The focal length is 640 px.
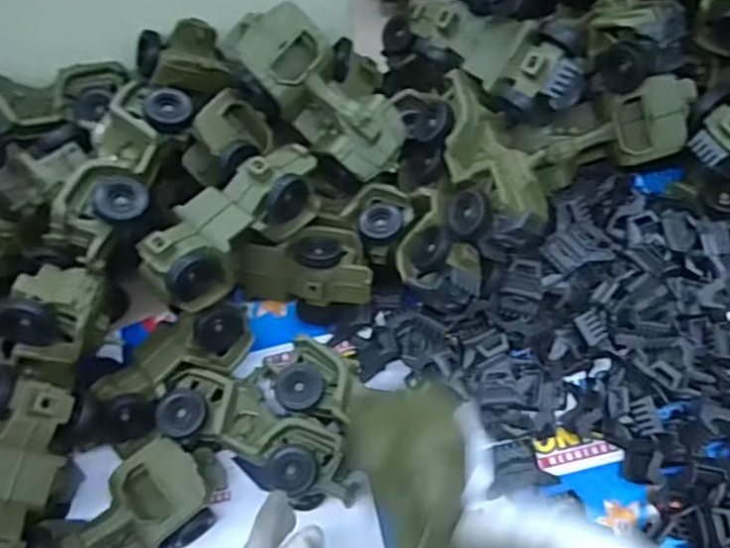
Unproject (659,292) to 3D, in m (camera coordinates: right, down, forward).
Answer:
(0.283, 0.018, 0.606)

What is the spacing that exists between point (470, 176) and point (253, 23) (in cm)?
23.7

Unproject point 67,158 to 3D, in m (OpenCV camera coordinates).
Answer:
(-0.277, -0.105, 0.629)

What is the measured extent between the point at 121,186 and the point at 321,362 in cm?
22.8

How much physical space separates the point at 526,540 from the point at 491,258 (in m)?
0.305

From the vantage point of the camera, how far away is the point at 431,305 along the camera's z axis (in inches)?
24.19

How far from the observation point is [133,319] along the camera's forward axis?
2.303ft

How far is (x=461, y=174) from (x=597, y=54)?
0.177m

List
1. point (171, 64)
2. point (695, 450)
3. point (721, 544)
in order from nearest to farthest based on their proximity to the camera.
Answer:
point (721, 544) < point (695, 450) < point (171, 64)

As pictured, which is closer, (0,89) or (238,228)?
(238,228)

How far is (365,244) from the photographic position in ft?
2.141

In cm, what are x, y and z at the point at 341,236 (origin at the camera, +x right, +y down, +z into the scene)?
(-2.2, -3.5, 65.2)

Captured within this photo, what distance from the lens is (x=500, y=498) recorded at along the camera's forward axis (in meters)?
0.564

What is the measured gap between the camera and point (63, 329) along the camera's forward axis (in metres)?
0.540

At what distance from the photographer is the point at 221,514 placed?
22.98 inches

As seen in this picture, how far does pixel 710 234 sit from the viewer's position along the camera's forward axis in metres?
0.625

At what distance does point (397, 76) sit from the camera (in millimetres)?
775

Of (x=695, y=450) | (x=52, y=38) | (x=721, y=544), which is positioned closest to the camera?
(x=721, y=544)

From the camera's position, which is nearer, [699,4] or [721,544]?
[721,544]

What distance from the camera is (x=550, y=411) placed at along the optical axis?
58.7 cm

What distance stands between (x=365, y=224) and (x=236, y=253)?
132mm

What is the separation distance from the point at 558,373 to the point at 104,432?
0.412 metres

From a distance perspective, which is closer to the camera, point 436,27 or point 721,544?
point 721,544
